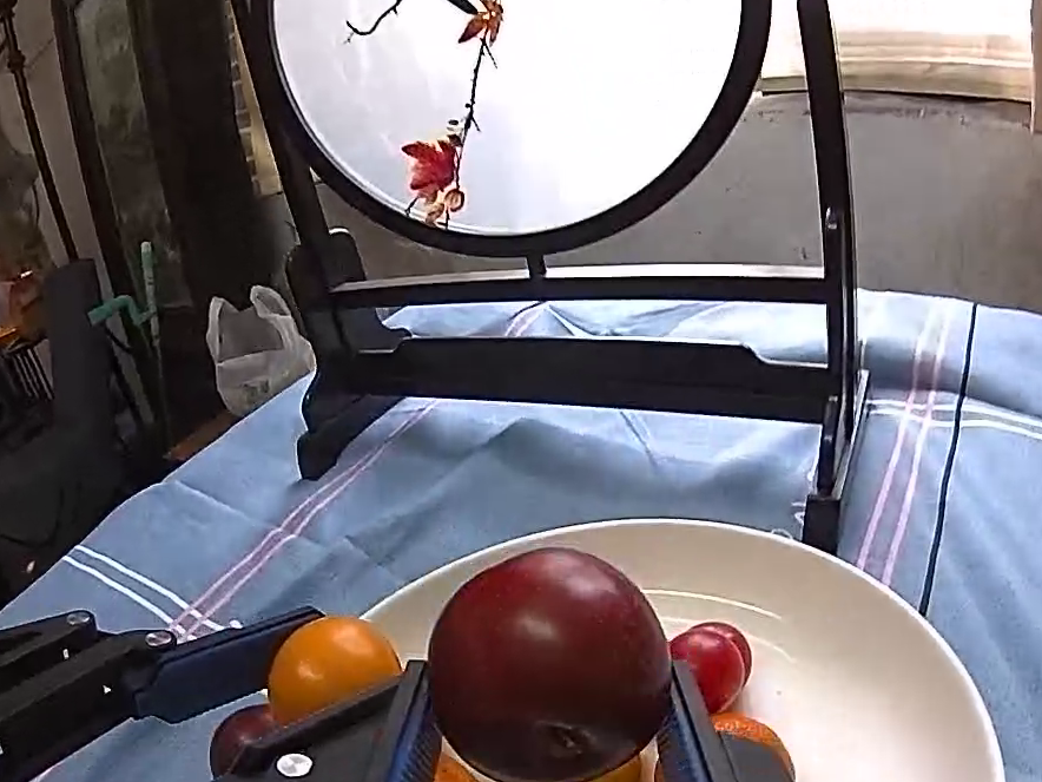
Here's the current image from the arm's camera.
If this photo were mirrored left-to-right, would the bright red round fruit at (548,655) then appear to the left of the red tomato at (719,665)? no
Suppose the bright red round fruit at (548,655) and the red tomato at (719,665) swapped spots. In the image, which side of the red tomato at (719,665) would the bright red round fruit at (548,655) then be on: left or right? right
